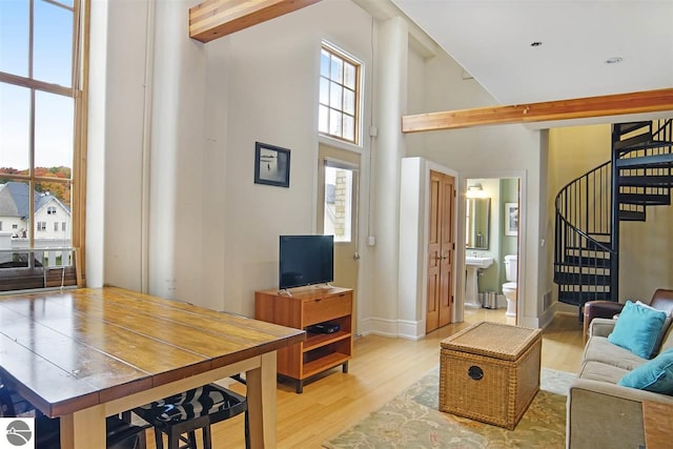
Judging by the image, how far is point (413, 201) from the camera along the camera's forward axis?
17.5 ft

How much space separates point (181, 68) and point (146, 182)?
0.81 meters

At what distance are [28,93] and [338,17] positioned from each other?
3199mm

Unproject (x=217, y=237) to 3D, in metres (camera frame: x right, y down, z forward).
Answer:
(-0.92, 0.10, 3.44)

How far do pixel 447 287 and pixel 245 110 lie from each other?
3.77 meters

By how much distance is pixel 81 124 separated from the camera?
2.94m

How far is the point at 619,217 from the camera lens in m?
5.96

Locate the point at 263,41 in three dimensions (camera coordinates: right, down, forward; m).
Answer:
(-0.64, -1.60, 3.90)

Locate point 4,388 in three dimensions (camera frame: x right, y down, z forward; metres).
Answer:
(-1.32, 0.65, 1.78)

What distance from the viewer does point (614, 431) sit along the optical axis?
205 centimetres

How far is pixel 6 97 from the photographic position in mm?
2607

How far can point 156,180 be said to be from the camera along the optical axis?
3.06 metres

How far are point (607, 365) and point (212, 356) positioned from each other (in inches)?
104

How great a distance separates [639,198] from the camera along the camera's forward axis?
229 inches

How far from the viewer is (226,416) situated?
1.76 meters

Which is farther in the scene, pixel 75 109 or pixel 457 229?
pixel 457 229

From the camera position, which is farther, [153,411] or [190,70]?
[190,70]

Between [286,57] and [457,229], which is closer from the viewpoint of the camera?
[286,57]

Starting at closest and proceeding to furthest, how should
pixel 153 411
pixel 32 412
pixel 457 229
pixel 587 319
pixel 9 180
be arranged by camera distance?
1. pixel 153 411
2. pixel 32 412
3. pixel 9 180
4. pixel 587 319
5. pixel 457 229

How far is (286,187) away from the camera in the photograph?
13.7 feet

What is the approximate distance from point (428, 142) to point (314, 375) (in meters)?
3.98

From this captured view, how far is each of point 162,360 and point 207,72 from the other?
8.02ft

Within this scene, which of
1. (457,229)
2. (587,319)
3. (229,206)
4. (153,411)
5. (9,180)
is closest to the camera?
(153,411)
